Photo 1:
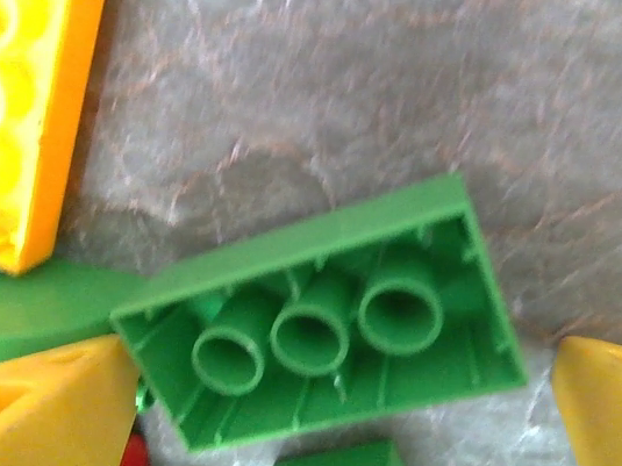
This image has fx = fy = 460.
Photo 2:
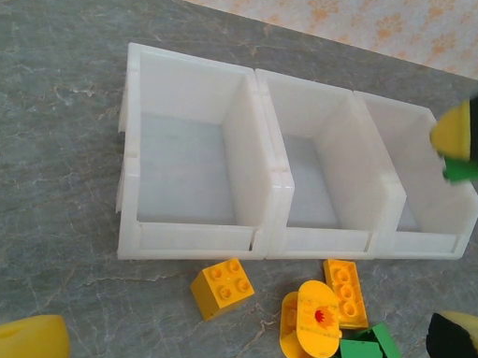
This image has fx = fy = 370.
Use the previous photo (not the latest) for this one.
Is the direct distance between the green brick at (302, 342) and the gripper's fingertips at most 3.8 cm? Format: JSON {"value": true}
